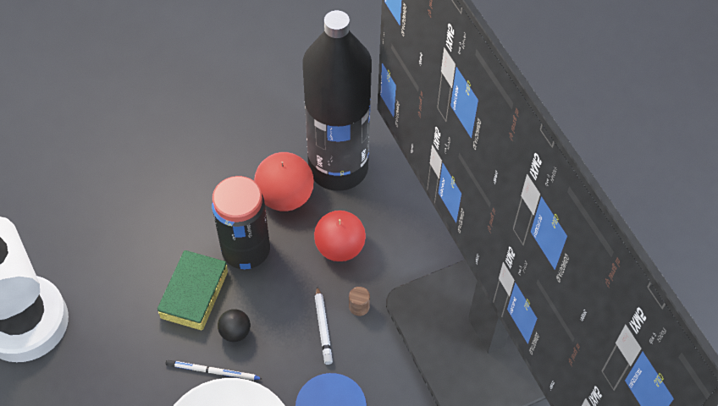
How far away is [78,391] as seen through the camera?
129.4 centimetres

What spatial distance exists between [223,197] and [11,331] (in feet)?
1.044

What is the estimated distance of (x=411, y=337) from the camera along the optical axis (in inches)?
52.28

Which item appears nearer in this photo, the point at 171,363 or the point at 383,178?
the point at 171,363

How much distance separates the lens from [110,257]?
1398mm

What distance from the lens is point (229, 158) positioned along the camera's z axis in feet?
4.885

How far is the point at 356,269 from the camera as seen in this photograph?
139.3 centimetres

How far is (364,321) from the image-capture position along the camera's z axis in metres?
1.350

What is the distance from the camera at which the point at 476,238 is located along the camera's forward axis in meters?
1.168

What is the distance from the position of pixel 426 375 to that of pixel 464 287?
0.455 ft

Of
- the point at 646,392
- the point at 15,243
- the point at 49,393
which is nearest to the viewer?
the point at 646,392

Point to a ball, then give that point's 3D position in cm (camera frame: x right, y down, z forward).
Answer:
(234, 325), at (-16.0, 15.7, 130.1)

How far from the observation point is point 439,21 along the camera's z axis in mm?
1038

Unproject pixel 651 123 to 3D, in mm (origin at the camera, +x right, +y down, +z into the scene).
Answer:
(442, -121, 1532)

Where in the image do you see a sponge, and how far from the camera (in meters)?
(192, 290), 1.342 meters

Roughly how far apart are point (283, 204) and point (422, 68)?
348 mm

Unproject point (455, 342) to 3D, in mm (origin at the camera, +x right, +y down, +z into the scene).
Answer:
(125, 182, 1325)

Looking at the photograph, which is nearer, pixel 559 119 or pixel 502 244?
pixel 502 244

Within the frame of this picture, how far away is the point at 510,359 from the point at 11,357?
25.23 inches
